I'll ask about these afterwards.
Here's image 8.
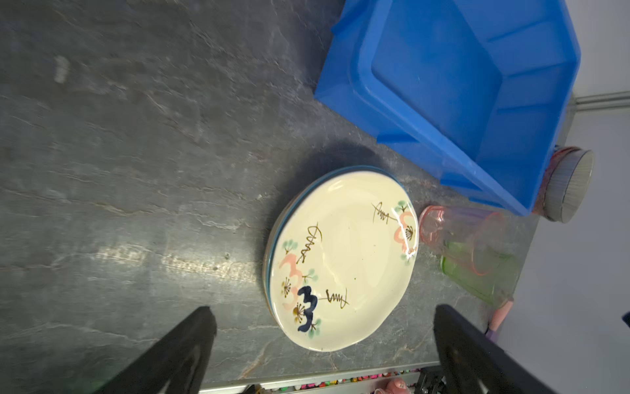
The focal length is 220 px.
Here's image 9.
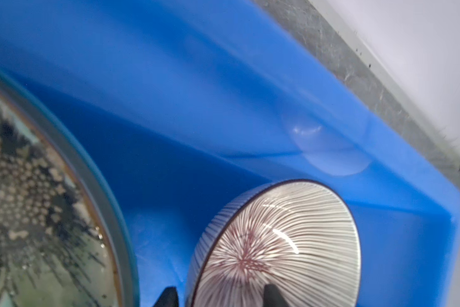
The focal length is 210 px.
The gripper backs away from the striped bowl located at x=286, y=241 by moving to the left.
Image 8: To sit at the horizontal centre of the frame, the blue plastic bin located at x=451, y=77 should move left.
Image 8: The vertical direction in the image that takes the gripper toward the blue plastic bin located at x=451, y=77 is up.
